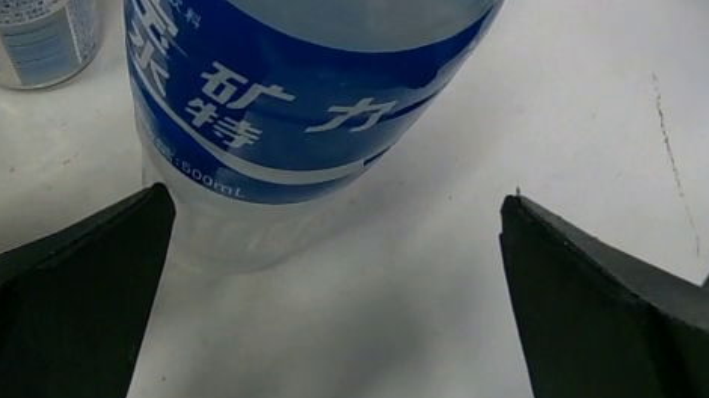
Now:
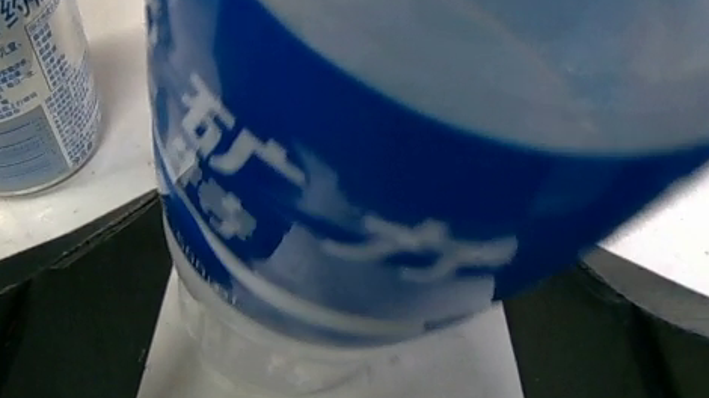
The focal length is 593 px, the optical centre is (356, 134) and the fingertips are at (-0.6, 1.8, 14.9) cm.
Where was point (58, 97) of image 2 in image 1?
[75, 0]
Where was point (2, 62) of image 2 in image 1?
out of view
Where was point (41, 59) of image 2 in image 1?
out of view
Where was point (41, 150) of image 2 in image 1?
[60, 46]
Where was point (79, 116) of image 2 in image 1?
[88, 19]
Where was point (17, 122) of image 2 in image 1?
[46, 21]
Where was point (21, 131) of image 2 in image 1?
[48, 30]
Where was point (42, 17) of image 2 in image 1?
out of view
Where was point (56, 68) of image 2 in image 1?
out of view
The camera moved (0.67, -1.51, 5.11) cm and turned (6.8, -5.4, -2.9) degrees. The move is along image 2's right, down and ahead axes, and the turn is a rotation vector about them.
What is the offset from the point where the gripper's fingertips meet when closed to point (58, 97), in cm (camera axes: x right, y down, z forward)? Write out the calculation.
Match in image 1: (75, 0)
Lens distortion: small
Without the rotation = (75, 0) rotated by (-6.8, 5.4, 2.9) degrees = (150, 64)
Shift in x = 150 - 58 = 92 px
Pixels from centre = 150 - 356 = -206 px
Depth = (focal length × move right - pixels from centre × move ahead) / shift = (593 × 0.67 - (-206) × 5.11) / 92 = (397.31 - (-1052.66)) / 92 = 1449.97 / 92 = 15.8 cm
Right of the camera = (x - centre x) × depth / focal length = (58 - 356) × 15.8 / 593 = -7.9 cm
Down from the camera = (y - centre y) × depth / focal length = (97 - 134) × 15.8 / 593 = -1.0 cm
Offset = (right, down, depth) - fingertips = (-7.9, -1.0, 15.8) - (-0.6, 1.8, 14.9) = (-7.3, -2.8, 0.9) cm
Is that point where the fingertips would close? no
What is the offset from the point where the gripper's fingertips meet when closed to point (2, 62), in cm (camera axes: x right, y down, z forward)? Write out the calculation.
Match in image 1: out of view, so can't triangulate
Depth by eye ≈ 13.1 cm
Right of the camera = (x - centre x) × depth / focal length = (2 - 356) × 13.1 / 593 = -7.8 cm
Down from the camera = (y - centre y) × depth / focal length = (62 - 134) × 13.1 / 593 = -1.6 cm
Offset = (right, down, depth) - fingertips = (-7.8, -1.6, 13.1) - (-0.6, 1.8, 14.9) = (-7.2, -3.4, -1.8) cm
Is that point where the fingertips would close? no
